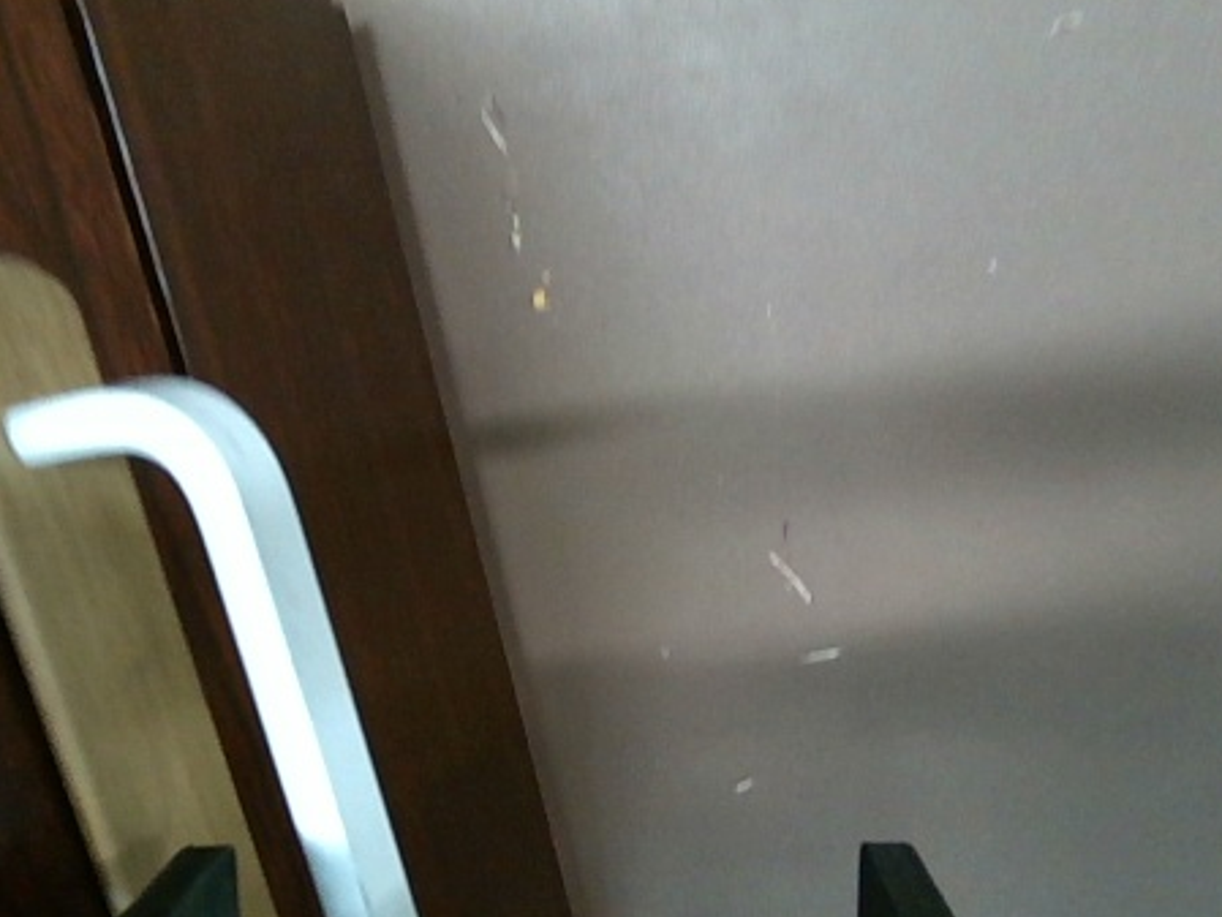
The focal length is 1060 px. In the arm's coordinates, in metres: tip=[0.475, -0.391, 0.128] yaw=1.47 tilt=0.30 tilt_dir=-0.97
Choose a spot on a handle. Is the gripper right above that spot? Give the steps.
Handle: pixel (284, 627)
Spot straight below the gripper: (693, 558)
Gap right in the image ≈ -0.032 m
Gap up in the image ≈ 0.046 m (measured parallel to the ground, though from here the point appears below the landing spot)
Image right, in the arm's axes = (cos(yaw), sin(yaw)) = (cos(1.47), sin(1.47)) = (0.101, 0.995)
Image up, in the arm's axes = (-sin(yaw), cos(yaw)) = (-0.995, 0.101)
Move = gap right × image right + gap up × image up = -0.032 × (0.101, 0.995) + 0.046 × (-0.995, 0.101) = (-0.049, -0.027) m
New position = tip + move = (0.475, -0.391) + (-0.049, -0.027) = (0.426, -0.418) m
Length of the move = √((-0.049)² + (-0.027)²) = 0.056 m
Lined up (within 0.02 m)? 0.056 ≥ 0.02, so no
